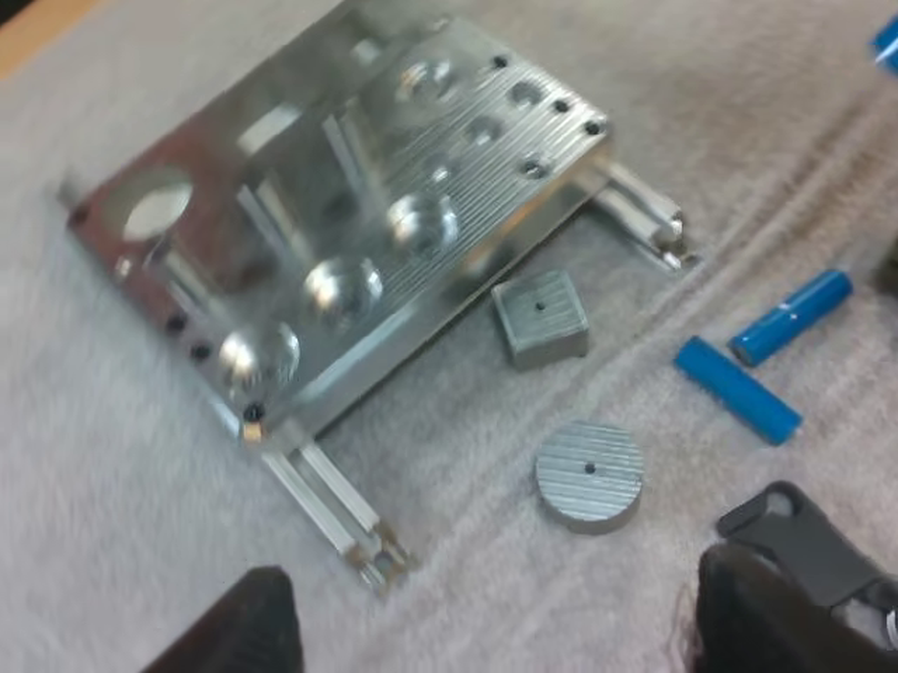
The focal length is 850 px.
What is the depth value of the round grey disc seen at (590, 477)? (in cm) Leave out the unit. 39.4
The square grey block seen at (540, 318) width? (in cm) Leave out the unit. 4.2
So how far is the round grey disc seen at (590, 477) from the square grey block seen at (540, 318)? (in cm) Leave out the unit. 8.5
